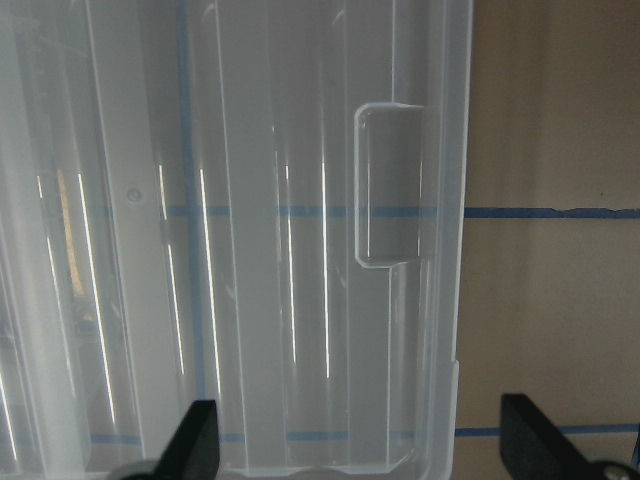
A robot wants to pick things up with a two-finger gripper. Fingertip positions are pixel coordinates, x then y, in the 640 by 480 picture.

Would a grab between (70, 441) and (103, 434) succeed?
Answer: Yes

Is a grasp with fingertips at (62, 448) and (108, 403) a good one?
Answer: Yes

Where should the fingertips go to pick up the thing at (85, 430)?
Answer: [[66, 430], [103, 426]]

